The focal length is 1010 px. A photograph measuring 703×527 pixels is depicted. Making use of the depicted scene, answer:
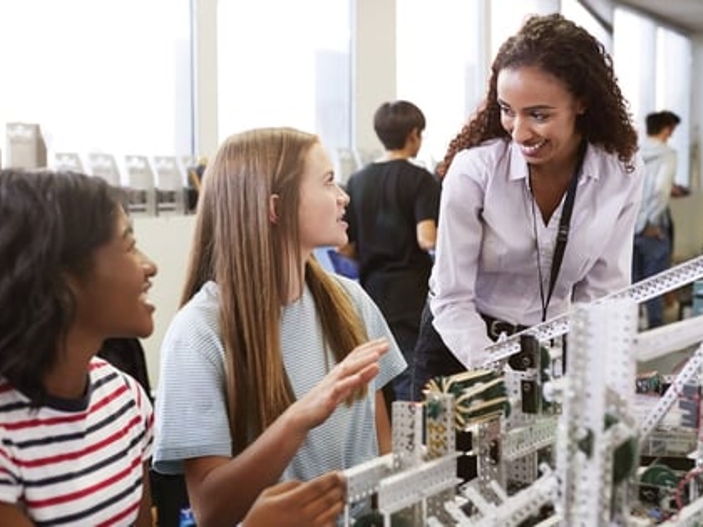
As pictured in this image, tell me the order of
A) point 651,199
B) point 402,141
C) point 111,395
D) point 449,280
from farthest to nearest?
point 651,199, point 402,141, point 449,280, point 111,395

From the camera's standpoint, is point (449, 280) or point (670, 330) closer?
point (670, 330)

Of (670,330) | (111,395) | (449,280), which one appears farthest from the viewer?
(449,280)

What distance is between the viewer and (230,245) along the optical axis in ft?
5.35

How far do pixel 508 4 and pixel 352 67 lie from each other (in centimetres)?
236

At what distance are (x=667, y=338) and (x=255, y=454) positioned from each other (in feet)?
2.04

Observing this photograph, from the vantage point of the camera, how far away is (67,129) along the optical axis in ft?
12.1

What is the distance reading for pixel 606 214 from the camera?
6.74 feet

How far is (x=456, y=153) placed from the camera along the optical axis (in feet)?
7.12

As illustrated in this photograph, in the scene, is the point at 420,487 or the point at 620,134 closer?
the point at 420,487

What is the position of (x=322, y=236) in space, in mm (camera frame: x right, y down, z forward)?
(-50, -46, 1726)

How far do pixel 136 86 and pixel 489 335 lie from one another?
244 centimetres

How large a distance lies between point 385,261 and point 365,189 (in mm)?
281

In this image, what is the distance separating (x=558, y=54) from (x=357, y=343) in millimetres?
685

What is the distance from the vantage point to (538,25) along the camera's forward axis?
1980mm

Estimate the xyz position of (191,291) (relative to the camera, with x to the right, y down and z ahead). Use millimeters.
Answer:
(-268, 48, 1705)

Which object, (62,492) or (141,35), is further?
(141,35)

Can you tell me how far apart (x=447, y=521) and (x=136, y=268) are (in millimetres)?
508

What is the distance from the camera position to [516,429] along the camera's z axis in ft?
4.62

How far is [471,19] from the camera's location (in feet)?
21.6

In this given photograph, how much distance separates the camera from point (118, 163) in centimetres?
380

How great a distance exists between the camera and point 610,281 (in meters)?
2.12

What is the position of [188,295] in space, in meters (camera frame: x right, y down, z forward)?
(-0.27, 0.05, 1.71)
